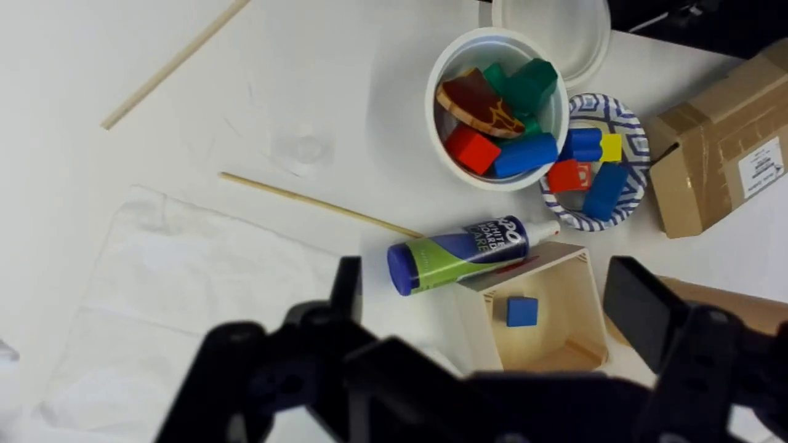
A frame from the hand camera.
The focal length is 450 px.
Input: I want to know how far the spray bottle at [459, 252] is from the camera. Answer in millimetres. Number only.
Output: 428
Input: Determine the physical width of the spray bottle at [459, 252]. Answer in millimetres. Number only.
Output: 47
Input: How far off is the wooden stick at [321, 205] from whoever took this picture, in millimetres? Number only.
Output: 438
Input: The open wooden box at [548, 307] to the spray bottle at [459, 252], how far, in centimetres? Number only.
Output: 15.7
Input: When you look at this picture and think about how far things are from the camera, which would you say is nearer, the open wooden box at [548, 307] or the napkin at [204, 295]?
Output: napkin
